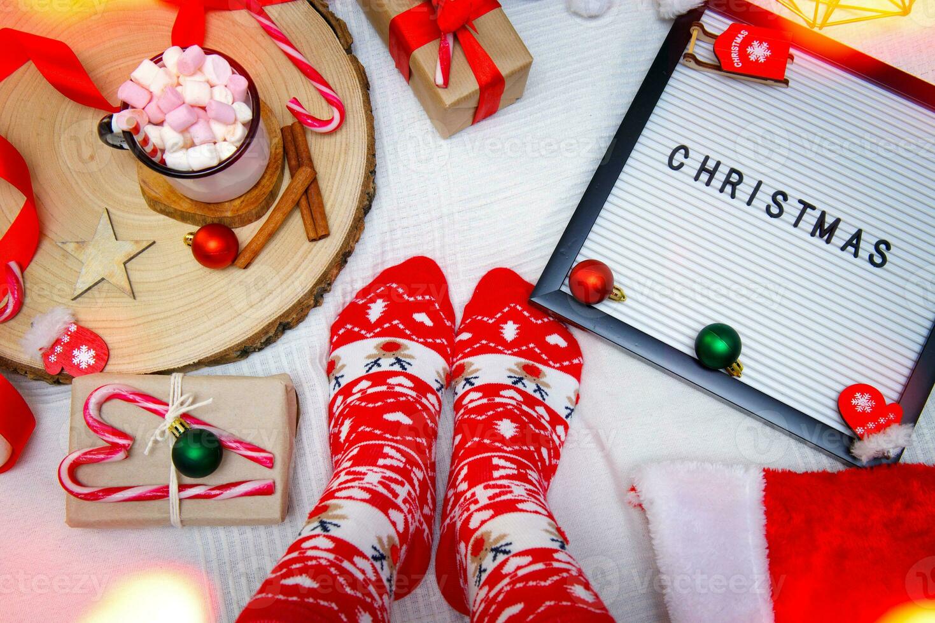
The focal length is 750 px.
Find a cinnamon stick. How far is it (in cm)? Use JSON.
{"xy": [292, 172], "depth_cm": 54.1}
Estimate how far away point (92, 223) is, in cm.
53.0
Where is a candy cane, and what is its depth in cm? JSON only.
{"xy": [126, 442], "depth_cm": 53.4}
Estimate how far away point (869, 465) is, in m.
0.560
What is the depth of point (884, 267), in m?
0.558
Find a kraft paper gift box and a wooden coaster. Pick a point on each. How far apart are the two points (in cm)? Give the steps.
Kraft paper gift box: pixel (225, 412), depth: about 55.1 cm
Wooden coaster: pixel (223, 208), depth: about 52.4 cm
Offset in the image plane: about 14.7 cm
Depth offset = 55.1 - 52.4 = 2.7 cm
Distance = sqrt(offset in the image plane^2 + depth offset^2) = sqrt(14.7^2 + 2.7^2) = 14.9 cm
